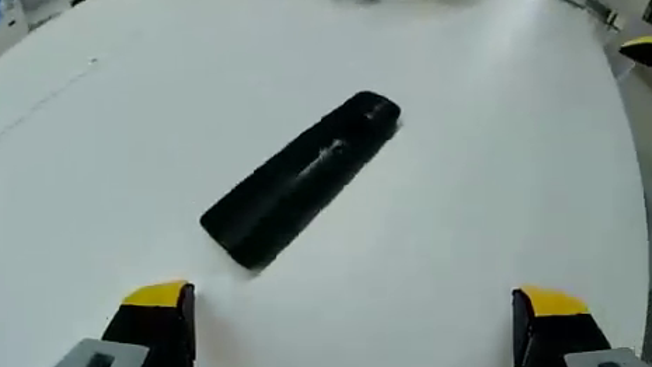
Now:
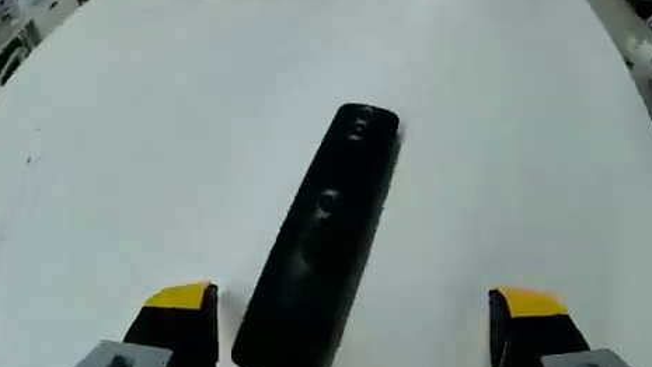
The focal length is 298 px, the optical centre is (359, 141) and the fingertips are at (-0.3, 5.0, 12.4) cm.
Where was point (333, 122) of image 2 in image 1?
[349, 100]
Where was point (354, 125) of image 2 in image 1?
[372, 108]
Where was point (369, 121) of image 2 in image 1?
[379, 107]
